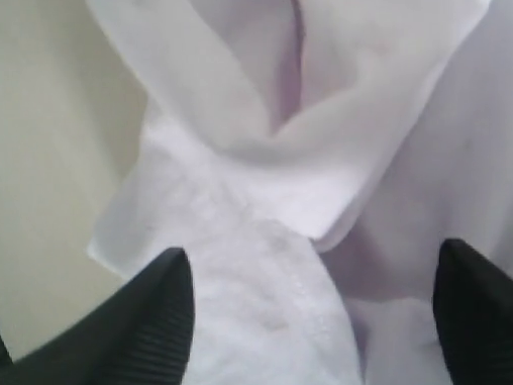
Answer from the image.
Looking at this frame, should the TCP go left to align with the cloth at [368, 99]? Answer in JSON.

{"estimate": false}

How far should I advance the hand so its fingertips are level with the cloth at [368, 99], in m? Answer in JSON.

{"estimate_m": 0.029}

